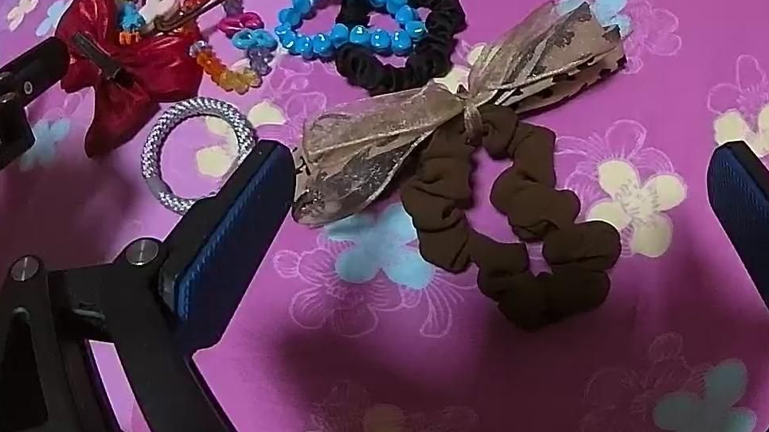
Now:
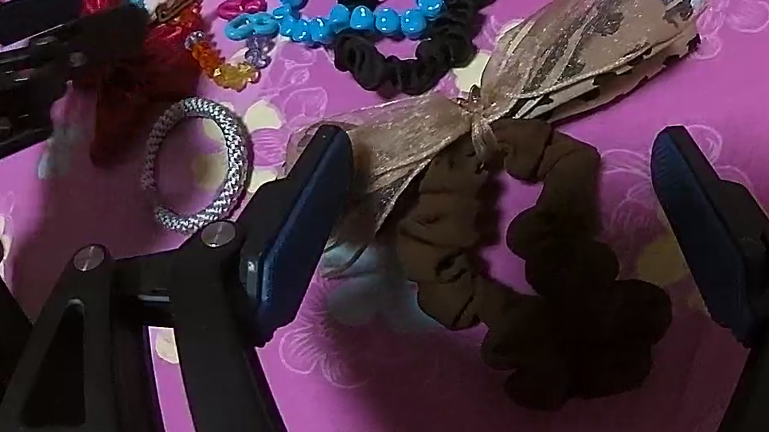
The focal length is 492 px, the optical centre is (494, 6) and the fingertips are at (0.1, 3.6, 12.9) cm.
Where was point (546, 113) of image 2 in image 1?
[516, 104]
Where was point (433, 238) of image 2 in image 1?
[437, 192]
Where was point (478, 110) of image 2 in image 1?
[468, 98]
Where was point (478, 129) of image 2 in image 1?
[469, 111]
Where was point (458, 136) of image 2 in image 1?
[453, 115]
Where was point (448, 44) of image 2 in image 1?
[432, 57]
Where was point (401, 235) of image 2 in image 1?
[411, 190]
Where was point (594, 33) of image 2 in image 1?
[552, 44]
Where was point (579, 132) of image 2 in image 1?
[538, 122]
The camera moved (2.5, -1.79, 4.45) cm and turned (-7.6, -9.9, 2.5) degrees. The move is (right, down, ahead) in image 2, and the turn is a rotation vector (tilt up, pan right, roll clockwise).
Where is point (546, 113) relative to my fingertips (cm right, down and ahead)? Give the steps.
In image 1: (516, 104)
Lens distortion: small
Without the rotation = (516, 104) rotated by (7.6, 9.9, -2.5) degrees = (605, 36)
Disparity in y = 36 - 113 = -77 px
Pixels from centre = 36 - 6 = 30 px
Depth = (focal length · move down - pixels from centre · move ahead) / disparity = (492 · (-1.79) - 30 · 4.45) / (-77) = (-880.68 - 133.5) / (-77) = -1014.18 / (-77) = 13.2 cm
Right of the camera = (x - centre x) · depth / focal length = (546 - 494) · 13.2 / 492 = 1.4 cm
Down from the camera = (y - centre y) · depth / focal length = (113 - 6) · 13.2 / 492 = 2.9 cm
Offset = (right, down, depth) - fingertips = (1.4, 2.9, 13.2) - (0.1, 3.6, 12.9) = (1.3, -0.7, 0.3) cm
Between the fingers? yes
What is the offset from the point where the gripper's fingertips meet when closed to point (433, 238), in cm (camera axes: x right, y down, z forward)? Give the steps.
In image 1: (437, 192)
Lens distortion: significant, but it mostly cancels in the depth
Without the rotation = (437, 192) rotated by (7.6, 9.9, -2.5) degrees = (529, 120)
Disparity in y = 120 - 238 = -118 px
Pixels from centre = 120 - 6 = 114 px
Depth = (focal length · move down - pixels from centre · move ahead) / disparity = (492 · (-1.79) - 114 · 4.45) / (-118) = (-880.68 - 507.3) / (-118) = -1387.98 / (-118) = 11.8 cm
Right of the camera ≈ -1.6 cm
Down from the camera ≈ 6.1 cm
Offset = (right, down, depth) - fingertips = (-1.6, 6.1, 11.8) - (0.1, 3.6, 12.9) = (-1.7, 2.5, -1.1) cm
Between the fingers? no
